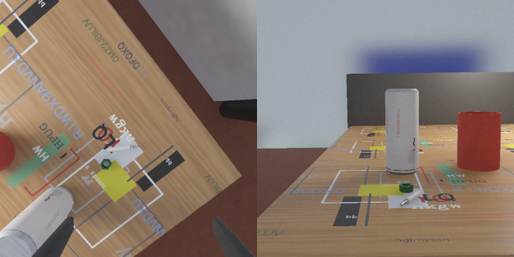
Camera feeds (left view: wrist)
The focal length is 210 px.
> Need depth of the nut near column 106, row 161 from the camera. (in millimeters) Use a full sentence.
The nut near column 106, row 161 sits 349 mm from the camera.
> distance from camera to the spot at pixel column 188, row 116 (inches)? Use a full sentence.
The distance from the camera to the spot at pixel column 188, row 116 is 13.4 in.
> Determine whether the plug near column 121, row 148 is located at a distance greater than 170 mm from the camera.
Yes
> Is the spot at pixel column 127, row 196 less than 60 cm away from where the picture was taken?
Yes
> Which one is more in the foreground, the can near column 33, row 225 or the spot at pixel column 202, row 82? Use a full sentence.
Of the two, the can near column 33, row 225 and the spot at pixel column 202, row 82, the one nearest the camera is the can near column 33, row 225.
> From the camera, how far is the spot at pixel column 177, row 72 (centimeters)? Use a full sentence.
From the viewpoint of this photo, the spot at pixel column 177, row 72 is 103.0 cm away.
